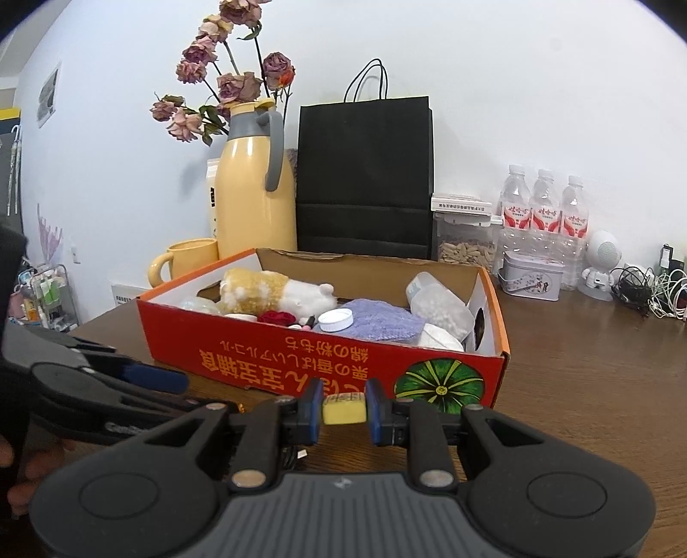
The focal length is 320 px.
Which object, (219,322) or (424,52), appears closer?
(219,322)

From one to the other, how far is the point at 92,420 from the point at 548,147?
0.736m

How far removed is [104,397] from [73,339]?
0.101m

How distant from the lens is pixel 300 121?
533 mm

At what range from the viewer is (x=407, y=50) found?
49.5cm

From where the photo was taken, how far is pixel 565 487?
0.044 metres

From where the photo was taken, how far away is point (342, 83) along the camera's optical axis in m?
0.566

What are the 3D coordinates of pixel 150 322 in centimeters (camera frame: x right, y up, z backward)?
(-19.0, -1.3, -27.3)

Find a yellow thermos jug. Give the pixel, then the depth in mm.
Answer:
[256,193], 455 mm

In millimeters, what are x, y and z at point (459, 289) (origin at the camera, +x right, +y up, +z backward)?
(146, 26, -389)

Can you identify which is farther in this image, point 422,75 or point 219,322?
point 422,75

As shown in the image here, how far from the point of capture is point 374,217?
547mm

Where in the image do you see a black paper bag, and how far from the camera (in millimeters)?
(365, 176), 529 millimeters

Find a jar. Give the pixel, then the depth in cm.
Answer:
(464, 241), 49.7 cm

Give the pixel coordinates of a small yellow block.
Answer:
[344, 410]

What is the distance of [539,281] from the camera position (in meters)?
0.462

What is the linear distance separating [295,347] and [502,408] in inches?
6.85

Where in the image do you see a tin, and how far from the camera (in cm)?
(533, 275), 46.2 cm

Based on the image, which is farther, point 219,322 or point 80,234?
point 80,234

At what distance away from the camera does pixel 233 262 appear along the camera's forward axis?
1.360 feet

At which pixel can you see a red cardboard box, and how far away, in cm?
[258,356], 23.4 cm

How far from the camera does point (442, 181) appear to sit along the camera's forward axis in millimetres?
586

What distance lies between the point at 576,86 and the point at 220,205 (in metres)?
0.741
